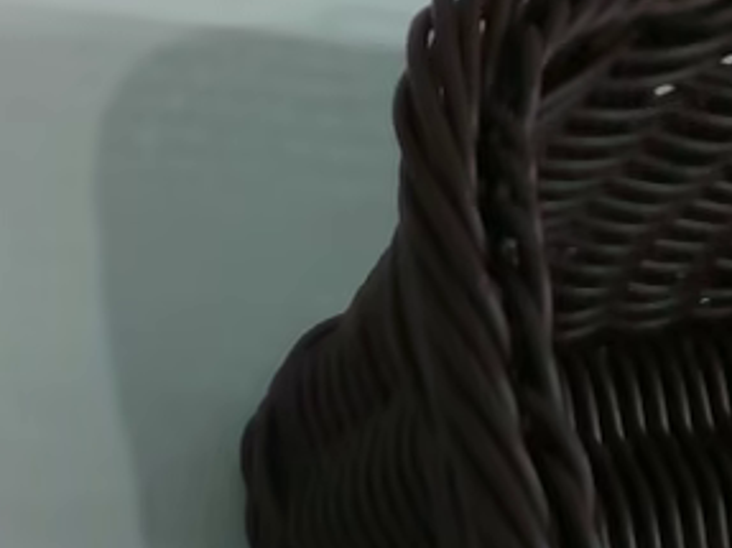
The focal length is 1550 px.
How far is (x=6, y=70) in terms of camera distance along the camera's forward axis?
0.309 meters

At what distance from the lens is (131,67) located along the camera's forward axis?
324mm

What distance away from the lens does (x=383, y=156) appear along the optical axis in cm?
34.6

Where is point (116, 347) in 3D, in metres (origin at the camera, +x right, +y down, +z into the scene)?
(-0.048, 0.014, 0.297)

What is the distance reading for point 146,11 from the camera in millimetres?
331

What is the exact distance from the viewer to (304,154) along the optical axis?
33.6 cm

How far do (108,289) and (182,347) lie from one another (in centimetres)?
1.8

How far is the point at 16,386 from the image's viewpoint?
0.285 meters

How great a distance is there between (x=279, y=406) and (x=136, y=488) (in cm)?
3.4

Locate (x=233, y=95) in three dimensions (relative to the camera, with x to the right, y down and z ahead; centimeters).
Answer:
(-2.8, -3.8, 33.3)

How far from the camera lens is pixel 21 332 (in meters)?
0.289

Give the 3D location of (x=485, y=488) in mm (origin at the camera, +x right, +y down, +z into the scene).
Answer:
(15, 26, 189)

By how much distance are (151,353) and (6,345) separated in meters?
0.029

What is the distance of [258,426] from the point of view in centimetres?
28.2

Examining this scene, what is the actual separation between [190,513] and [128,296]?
45mm

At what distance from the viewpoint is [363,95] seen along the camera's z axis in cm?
35.0
